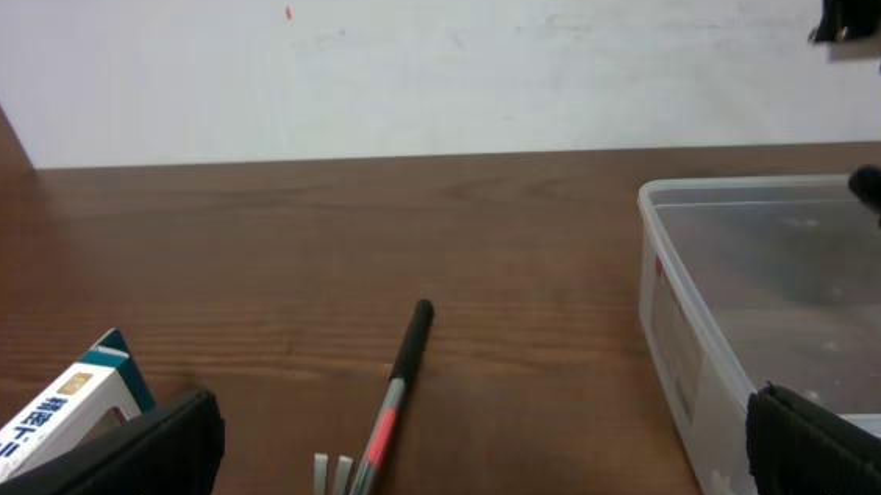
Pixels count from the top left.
Input: The container at column 795, row 297: left or right of the hand?
Output: right
Input: What is the forward (approach-axis) distance from the jaw tips to the container at column 795, row 297?
Output: 0.236 metres
